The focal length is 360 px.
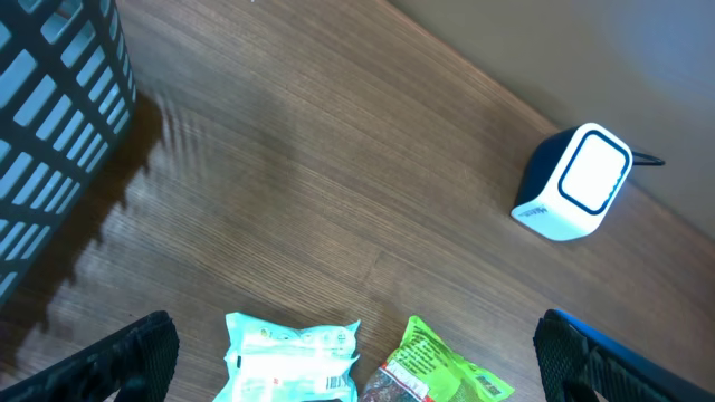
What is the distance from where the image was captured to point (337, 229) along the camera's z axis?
1.252 feet

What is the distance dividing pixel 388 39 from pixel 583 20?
0.210 m

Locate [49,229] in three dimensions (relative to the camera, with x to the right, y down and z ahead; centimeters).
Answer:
(-24.6, 2.2, 28.5)

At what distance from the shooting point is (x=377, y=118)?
0.419 m

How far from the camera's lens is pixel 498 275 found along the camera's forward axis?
436mm

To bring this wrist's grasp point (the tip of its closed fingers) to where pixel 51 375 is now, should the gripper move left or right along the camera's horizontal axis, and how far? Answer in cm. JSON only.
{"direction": "left", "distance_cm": 5.2}

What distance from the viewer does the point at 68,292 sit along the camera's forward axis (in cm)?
29.8

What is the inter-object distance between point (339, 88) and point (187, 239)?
22.6cm

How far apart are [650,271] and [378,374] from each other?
0.444 meters

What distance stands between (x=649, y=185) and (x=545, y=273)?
0.239m

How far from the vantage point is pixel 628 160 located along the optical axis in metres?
0.414

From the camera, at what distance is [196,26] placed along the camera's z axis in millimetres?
371

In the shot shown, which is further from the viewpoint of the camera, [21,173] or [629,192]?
[629,192]

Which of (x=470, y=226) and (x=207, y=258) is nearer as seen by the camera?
(x=207, y=258)

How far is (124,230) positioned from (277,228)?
0.439ft

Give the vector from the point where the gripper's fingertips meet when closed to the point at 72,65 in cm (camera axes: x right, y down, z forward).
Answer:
(-16.4, -11.3, 11.1)

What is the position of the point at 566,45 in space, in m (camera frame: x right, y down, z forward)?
(0.235, -0.177, 0.406)

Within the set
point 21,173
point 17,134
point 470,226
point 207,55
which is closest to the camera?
point 17,134

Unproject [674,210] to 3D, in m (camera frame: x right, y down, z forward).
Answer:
(0.488, 0.013, 0.555)

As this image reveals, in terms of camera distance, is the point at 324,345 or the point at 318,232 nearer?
the point at 324,345

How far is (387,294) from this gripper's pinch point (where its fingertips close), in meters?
0.300

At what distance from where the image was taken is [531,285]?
44.8 cm

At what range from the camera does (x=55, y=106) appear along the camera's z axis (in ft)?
0.686

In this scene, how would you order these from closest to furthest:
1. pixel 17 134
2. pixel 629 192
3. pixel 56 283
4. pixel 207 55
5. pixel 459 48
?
pixel 17 134
pixel 56 283
pixel 207 55
pixel 459 48
pixel 629 192

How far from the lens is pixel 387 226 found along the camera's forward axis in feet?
1.313

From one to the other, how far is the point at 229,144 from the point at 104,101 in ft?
0.375

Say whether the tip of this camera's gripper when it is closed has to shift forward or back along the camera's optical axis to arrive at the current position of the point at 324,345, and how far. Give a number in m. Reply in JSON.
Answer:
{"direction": "forward", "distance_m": 0.229}
